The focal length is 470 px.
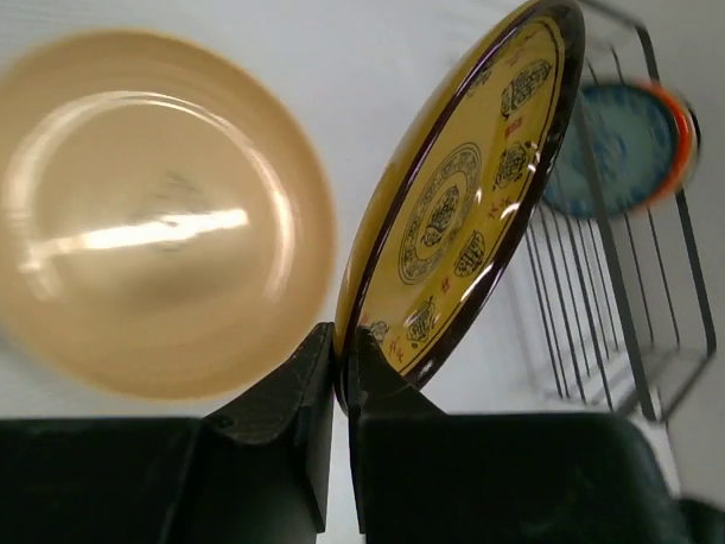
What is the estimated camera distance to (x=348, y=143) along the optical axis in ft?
1.20

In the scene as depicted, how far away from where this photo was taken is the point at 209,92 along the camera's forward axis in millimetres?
279

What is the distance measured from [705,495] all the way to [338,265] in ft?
2.44

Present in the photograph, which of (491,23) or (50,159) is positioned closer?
(50,159)

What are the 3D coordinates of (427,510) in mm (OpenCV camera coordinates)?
(4, 16, 30)

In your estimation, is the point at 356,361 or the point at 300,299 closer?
the point at 356,361

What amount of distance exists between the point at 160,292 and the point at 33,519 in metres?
0.24

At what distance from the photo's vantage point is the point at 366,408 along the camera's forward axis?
81mm

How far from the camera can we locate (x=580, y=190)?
504mm

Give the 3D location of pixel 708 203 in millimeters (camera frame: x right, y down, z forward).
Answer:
(469, -92, 627)

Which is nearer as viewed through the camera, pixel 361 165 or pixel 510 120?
pixel 510 120

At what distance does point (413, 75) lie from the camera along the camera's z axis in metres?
0.43

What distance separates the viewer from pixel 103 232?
23.7 centimetres

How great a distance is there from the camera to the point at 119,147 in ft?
0.81

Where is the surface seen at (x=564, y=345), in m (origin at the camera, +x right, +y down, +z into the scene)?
(0.239, 0.086, 0.547)

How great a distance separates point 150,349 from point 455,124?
191 millimetres

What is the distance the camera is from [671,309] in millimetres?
652

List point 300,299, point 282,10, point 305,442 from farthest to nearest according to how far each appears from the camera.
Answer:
point 282,10, point 300,299, point 305,442

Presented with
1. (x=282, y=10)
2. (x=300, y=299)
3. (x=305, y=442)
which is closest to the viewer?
(x=305, y=442)

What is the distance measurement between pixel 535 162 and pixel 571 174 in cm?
34.2

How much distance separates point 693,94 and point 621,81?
213 mm

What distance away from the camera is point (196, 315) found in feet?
0.86

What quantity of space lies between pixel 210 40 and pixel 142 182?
0.364 feet
